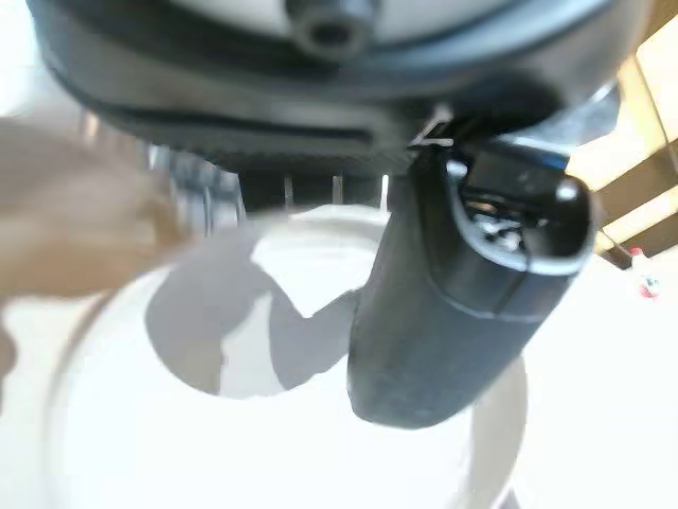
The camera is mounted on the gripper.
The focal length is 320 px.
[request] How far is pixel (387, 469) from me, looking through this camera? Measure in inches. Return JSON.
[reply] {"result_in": 5.6}
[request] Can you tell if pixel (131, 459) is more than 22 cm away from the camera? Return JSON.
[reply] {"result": false}
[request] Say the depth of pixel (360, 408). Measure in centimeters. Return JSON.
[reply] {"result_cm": 8.3}
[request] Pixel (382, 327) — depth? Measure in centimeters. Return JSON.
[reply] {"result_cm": 6.7}
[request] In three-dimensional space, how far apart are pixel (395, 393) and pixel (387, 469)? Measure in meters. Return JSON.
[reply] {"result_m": 0.092}
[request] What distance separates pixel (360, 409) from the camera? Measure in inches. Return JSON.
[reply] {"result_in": 3.3}
